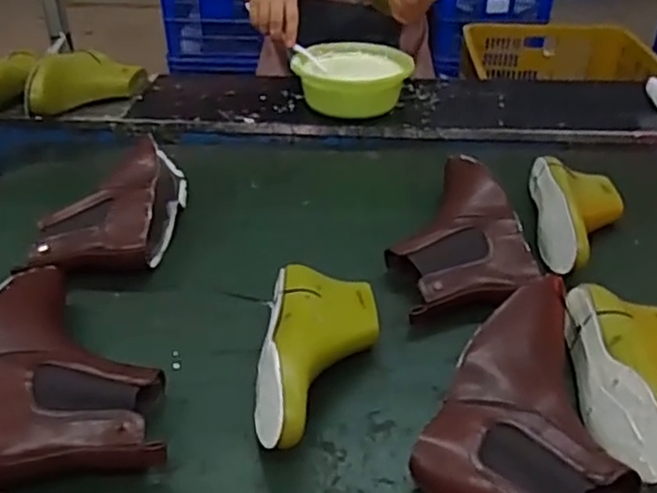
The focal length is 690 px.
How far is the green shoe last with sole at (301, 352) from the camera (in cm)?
66.3
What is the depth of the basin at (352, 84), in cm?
111.9
